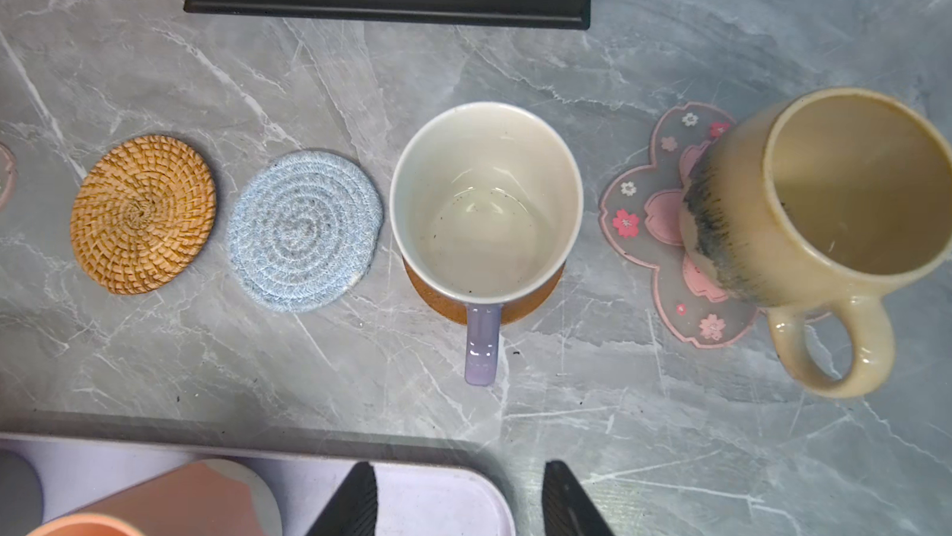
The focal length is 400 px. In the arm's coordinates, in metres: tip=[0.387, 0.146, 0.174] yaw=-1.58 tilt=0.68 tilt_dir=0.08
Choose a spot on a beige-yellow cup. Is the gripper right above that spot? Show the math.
Beige-yellow cup: at (827, 198)
Spot straight below the gripper: (472, 395)
Gap right in the picture ≈ 0.207 m
Gap up in the picture ≈ 0.106 m
Picture right, in the arm's axes = (cos(yaw), sin(yaw)) = (cos(-1.58), sin(-1.58)) = (-0.009, -1.000)
Picture up, in the arm's axes = (-sin(yaw), cos(yaw)) = (1.000, -0.009)
Move = gap right * picture right + gap up * picture up = 0.207 * (-0.009, -1.000) + 0.106 * (1.000, -0.009) = (0.104, -0.208) m
New position = tip + move = (0.387, 0.146) + (0.104, -0.208) = (0.491, -0.062) m
Length of the move = sqrt(0.104^2 + (-0.208)^2) = 0.233 m
Lined up (within 0.02 m)? 0.233 >= 0.02, so no
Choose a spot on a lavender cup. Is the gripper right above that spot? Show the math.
Lavender cup: at (484, 198)
Spot straight below the gripper: (472, 395)
Gap right in the picture ≈ 0.010 m
Gap up in the picture ≈ 0.116 m
Picture right, in the arm's axes = (cos(yaw), sin(yaw)) = (cos(-1.58), sin(-1.58)) = (-0.009, -1.000)
Picture up, in the arm's axes = (-sin(yaw), cos(yaw)) = (1.000, -0.009)
Move = gap right * picture right + gap up * picture up = 0.010 * (-0.009, -1.000) + 0.116 * (1.000, -0.009) = (0.116, -0.011) m
New position = tip + move = (0.387, 0.146) + (0.116, -0.011) = (0.503, 0.135) m
Length of the move = sqrt(0.116^2 + (-0.011)^2) = 0.117 m
Lined up (within 0.02 m)? 0.117 >= 0.02, so no
